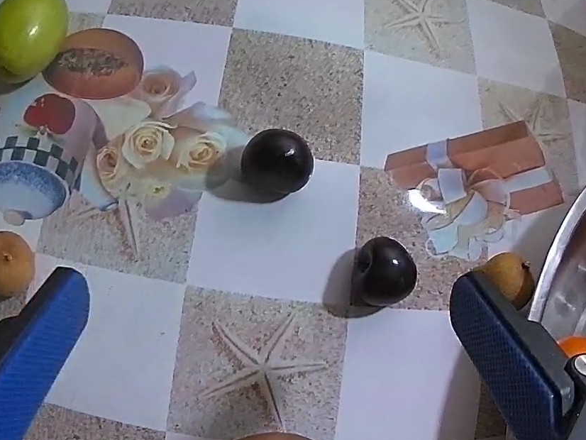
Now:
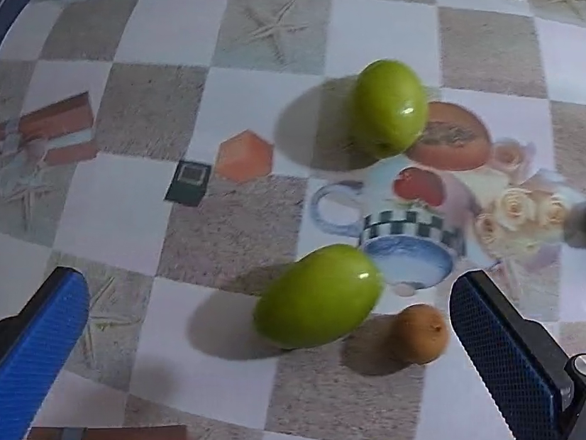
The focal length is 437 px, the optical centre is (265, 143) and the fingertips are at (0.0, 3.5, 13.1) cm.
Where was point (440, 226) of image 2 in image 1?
[59, 155]
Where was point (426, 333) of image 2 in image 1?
out of view
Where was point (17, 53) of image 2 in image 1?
out of view
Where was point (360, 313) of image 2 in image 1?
out of view
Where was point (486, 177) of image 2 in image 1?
[125, 107]
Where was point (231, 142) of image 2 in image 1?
out of view
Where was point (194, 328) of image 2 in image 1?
out of view
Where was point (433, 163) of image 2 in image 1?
[72, 90]
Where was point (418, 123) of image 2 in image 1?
[44, 46]
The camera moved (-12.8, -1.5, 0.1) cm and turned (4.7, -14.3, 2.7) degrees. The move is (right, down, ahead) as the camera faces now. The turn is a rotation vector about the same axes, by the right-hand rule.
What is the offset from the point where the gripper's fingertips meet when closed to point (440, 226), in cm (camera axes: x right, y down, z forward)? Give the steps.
Same point in image 1: (59, 155)
Lens distortion: too large to triangulate
Depth by eye ≈ 19.5 cm
Right of the camera ≈ 8.4 cm
Down from the camera ≈ 4.0 cm
From the fingertips = (right, down, depth) - fingertips = (8.4, 4.0, 19.5) - (0.0, 3.5, 13.1) = (8.4, 0.5, 6.4) cm
Is that point where the fingertips would close? no
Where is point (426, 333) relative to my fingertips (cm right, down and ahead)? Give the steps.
Same point in image 1: out of view, so can't triangulate
Depth by eye ≈ 15.4 cm
Right of the camera ≈ 6.4 cm
Down from the camera ≈ 7.6 cm
From the fingertips = (right, down, depth) - fingertips = (6.4, 7.6, 15.4) - (0.0, 3.5, 13.1) = (6.4, 4.1, 2.3) cm
Is that point where the fingertips would close? no
